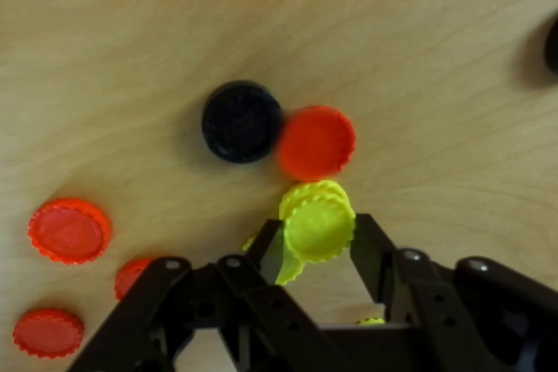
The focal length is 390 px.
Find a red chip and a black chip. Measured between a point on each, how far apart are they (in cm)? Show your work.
Red chip: pixel (318, 144), depth ≈ 16.0 cm
Black chip: pixel (241, 122), depth ≈ 14.8 cm
Gap in the image plane ≈ 3.2 cm
Depth gap = 16.0 - 14.8 = 1.2 cm
Straight-line distance = sqrt(gap in the image plane^2 + depth gap^2) = sqrt(3.2^2 + 1.2^2) = 3.4 cm
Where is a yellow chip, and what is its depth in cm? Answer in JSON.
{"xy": [321, 230], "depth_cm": 16.6}
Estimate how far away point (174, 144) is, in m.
0.156
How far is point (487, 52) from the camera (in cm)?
15.3
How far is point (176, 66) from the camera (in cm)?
14.0
